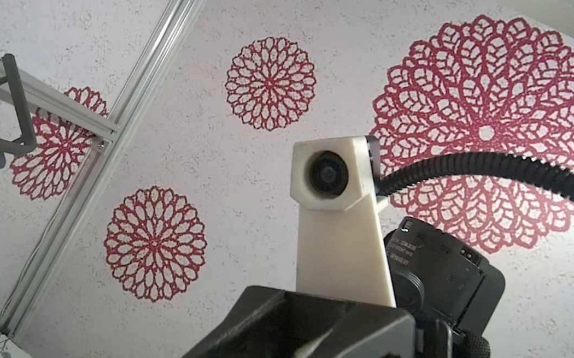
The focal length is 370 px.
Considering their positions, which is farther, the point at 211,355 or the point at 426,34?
the point at 426,34

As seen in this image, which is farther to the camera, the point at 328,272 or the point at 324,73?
the point at 324,73

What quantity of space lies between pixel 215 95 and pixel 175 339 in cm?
44.8

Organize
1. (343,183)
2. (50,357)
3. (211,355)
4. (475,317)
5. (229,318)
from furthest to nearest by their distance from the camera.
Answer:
1. (50,357)
2. (475,317)
3. (343,183)
4. (229,318)
5. (211,355)

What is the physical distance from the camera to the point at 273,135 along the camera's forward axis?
704mm

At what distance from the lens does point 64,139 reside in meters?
0.599

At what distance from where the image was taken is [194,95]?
71.8cm

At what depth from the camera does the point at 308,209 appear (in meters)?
0.188

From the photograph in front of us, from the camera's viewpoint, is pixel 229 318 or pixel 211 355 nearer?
pixel 211 355

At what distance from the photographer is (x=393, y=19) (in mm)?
719

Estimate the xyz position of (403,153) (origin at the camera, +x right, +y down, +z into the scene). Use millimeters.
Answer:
(201, -40, 693)

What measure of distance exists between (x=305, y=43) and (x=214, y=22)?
0.184 meters

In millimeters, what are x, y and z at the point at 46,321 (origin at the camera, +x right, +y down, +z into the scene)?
(-487, 271, 671)

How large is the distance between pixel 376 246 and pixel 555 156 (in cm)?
65.2

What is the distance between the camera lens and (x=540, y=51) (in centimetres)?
70.2

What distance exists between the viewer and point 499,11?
2.336ft

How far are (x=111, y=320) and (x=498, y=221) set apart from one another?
2.383ft

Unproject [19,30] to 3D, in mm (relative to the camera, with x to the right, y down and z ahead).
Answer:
(-339, -177, 436)

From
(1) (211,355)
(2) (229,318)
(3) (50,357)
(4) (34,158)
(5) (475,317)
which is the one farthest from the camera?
(3) (50,357)

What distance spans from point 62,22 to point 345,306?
542mm

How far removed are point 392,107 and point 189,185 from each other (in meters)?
0.398

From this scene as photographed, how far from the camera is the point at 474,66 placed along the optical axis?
704 mm

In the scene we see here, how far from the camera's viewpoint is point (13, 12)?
419mm
